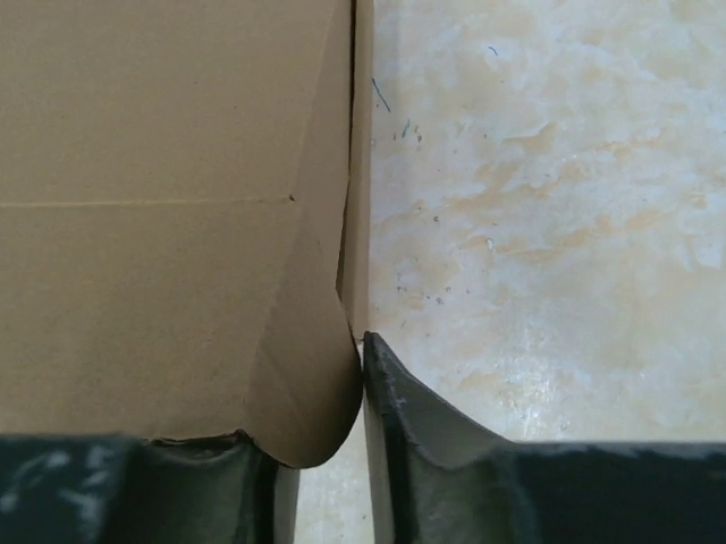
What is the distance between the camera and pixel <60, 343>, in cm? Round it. roughly 9cm
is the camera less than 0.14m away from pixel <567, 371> no
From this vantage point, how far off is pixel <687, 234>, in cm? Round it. roughly 25cm
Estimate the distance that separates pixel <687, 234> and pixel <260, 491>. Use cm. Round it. roughly 25cm
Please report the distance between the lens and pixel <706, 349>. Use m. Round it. roughly 0.24m
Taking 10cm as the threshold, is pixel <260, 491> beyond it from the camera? no
